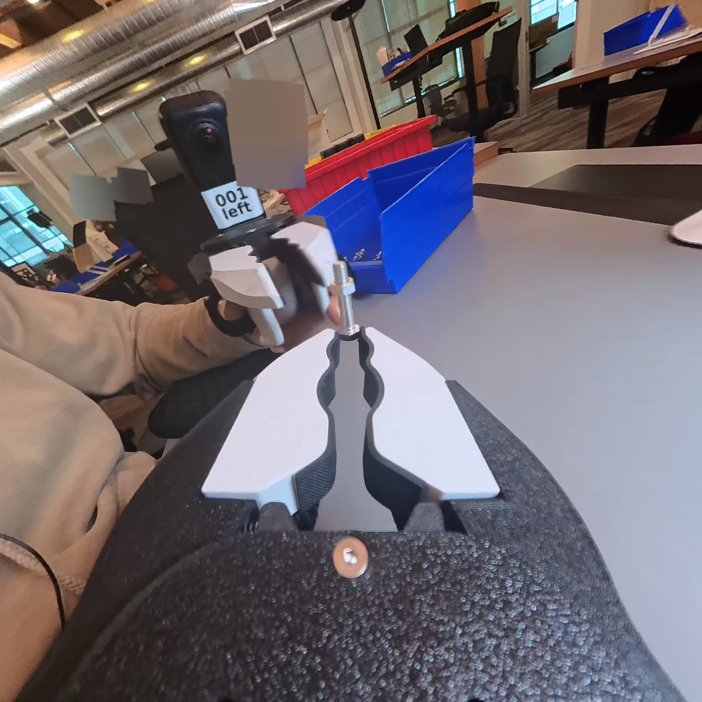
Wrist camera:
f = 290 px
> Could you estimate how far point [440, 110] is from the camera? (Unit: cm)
485.4 cm
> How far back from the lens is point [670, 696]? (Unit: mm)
40 mm
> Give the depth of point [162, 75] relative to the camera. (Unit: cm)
487.1 cm
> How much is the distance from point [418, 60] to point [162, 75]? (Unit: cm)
474.7 cm
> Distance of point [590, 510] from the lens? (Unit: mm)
146 mm
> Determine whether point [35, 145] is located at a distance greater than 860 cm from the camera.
nope
